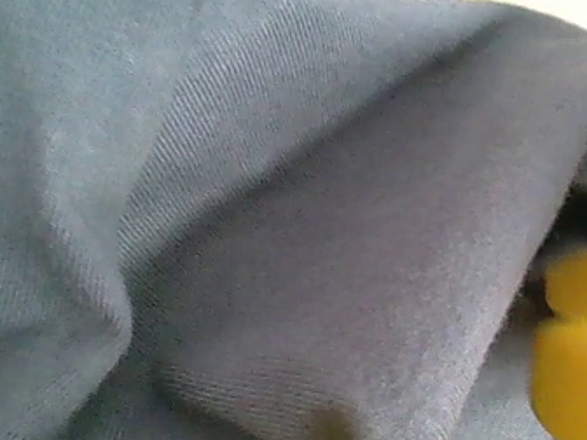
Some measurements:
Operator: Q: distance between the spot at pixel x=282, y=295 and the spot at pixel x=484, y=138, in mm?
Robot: about 42mm
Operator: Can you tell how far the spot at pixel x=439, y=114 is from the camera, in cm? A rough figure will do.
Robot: about 12cm
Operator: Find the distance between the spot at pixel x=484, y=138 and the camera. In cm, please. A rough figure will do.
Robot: about 11cm
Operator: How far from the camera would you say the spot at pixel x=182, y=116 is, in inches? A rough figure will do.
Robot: about 4in
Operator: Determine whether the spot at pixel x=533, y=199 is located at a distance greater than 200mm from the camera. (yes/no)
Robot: no
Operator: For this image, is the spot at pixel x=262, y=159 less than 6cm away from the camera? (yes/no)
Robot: no
